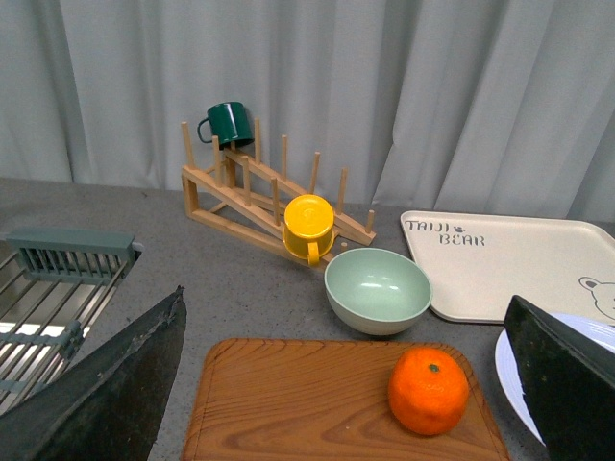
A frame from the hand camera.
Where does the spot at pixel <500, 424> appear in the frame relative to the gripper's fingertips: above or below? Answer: below
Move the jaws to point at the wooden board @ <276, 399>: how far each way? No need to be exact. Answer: 42mm left; 276mm down
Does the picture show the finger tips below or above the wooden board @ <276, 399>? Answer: above
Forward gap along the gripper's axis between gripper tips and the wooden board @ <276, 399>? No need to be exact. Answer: about 178mm
